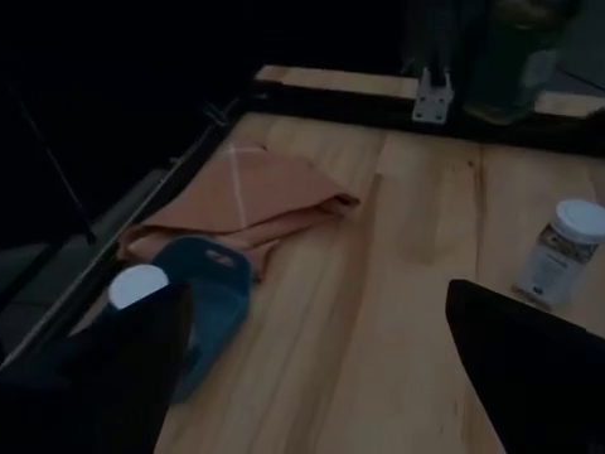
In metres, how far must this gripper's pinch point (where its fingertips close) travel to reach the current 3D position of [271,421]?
0.281

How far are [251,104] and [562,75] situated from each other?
2.461 m

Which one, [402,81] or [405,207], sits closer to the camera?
[405,207]

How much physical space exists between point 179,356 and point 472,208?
0.501 metres

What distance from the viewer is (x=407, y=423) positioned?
0.344m

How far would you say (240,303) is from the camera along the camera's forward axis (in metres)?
0.423

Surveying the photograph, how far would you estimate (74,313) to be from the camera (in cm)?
41.7

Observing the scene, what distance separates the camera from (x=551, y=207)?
525 mm

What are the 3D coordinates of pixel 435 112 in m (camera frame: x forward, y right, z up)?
(0.661, 0.212, 0.182)

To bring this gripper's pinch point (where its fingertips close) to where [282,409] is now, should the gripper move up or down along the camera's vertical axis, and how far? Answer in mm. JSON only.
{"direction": "down", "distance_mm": 139}

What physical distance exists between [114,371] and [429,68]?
0.817 metres

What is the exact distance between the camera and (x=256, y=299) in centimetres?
43.8

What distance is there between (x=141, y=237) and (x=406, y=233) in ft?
1.033

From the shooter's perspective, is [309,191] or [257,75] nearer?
[309,191]

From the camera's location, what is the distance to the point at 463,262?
0.466 meters

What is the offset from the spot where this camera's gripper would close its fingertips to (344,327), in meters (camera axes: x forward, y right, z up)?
(0.301, 0.036, -0.080)

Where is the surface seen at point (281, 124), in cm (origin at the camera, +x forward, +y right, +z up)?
(69.7, -3.6, 17.5)

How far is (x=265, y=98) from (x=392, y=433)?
1.919 ft

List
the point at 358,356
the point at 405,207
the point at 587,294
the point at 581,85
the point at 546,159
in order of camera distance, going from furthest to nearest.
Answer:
the point at 581,85 → the point at 546,159 → the point at 405,207 → the point at 587,294 → the point at 358,356

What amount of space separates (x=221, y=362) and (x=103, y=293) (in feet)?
0.540

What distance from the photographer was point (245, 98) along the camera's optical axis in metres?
0.739

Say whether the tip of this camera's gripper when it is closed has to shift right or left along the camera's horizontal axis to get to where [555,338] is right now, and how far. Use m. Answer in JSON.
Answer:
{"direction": "right", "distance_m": 0.039}

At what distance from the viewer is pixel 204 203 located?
20.36 inches

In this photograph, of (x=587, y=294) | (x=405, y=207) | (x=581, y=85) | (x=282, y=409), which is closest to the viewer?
(x=282, y=409)

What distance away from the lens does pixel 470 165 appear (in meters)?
0.592

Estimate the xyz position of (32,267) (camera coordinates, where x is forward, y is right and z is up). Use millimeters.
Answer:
(1609, -1104, -167)

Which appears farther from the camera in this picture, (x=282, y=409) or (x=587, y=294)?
(x=587, y=294)
